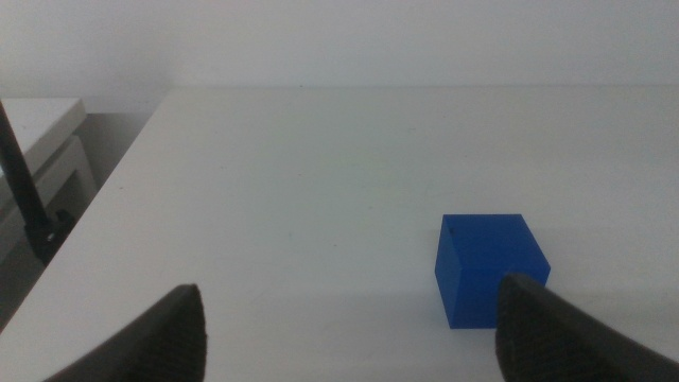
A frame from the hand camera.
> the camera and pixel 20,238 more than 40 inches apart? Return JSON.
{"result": false}
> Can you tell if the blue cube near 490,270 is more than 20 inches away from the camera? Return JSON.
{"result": false}
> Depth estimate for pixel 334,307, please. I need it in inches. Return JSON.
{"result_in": 12.2}
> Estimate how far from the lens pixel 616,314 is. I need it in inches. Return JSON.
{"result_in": 11.9}
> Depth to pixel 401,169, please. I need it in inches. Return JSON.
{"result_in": 17.8}
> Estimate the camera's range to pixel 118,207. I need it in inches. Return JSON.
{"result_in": 15.8}
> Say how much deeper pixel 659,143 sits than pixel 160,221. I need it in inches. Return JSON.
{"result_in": 4.1}
